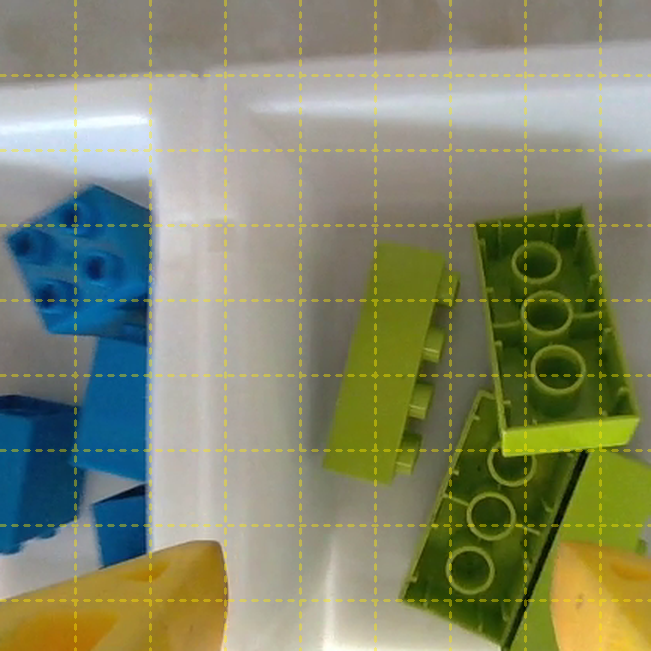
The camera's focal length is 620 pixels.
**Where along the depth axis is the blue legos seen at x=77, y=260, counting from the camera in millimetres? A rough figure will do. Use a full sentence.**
From the lens, the blue legos seen at x=77, y=260 is about 168 millimetres away.

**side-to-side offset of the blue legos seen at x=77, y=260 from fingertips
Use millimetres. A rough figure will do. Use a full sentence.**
For the fingers to line up with the blue legos seen at x=77, y=260, the hand should shift 85 millimetres to the left.

